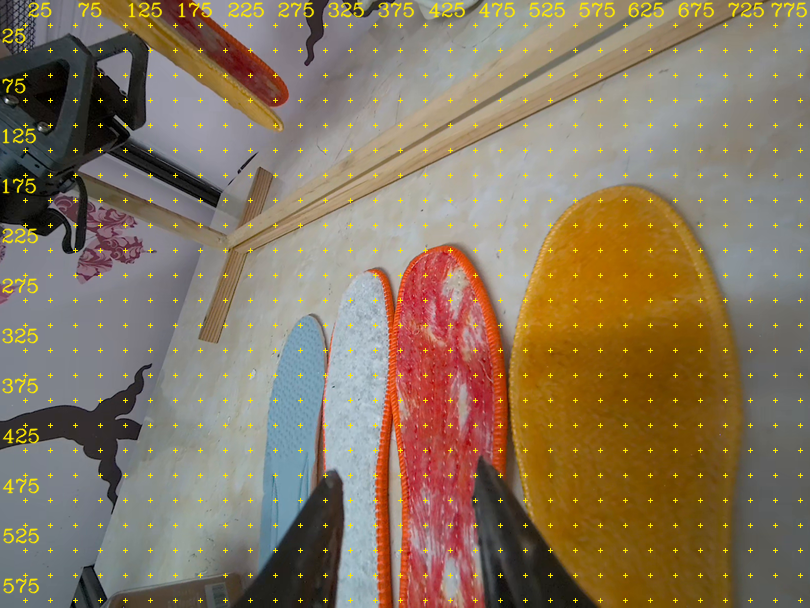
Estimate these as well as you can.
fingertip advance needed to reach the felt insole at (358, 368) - 5 in
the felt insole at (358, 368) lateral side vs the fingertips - Left
